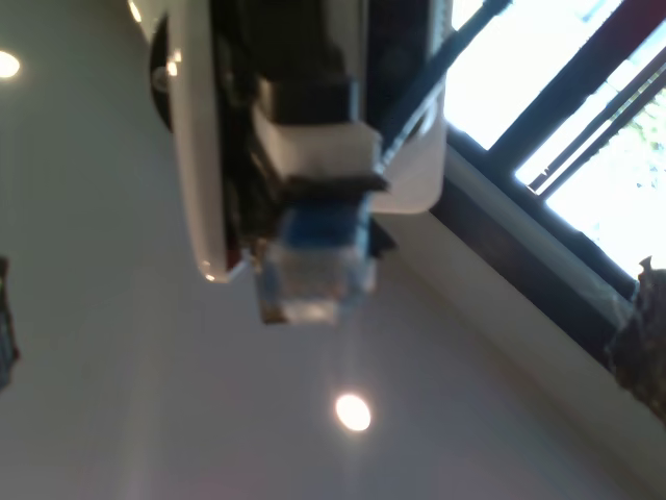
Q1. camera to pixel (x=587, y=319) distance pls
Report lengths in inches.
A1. Pixel (x=587, y=319) sits about 90.7in away.

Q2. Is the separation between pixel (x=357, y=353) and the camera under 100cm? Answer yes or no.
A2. No

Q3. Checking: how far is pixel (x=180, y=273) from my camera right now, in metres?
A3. Roughly 1.907m from the viewpoint.

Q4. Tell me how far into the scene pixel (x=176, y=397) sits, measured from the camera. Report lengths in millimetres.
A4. Looks like 1734mm.

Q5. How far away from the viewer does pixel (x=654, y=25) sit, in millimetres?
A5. Roughly 2354mm from the viewpoint.

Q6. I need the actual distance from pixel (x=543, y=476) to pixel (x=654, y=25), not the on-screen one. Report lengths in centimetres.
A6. I'd say 166.6cm.

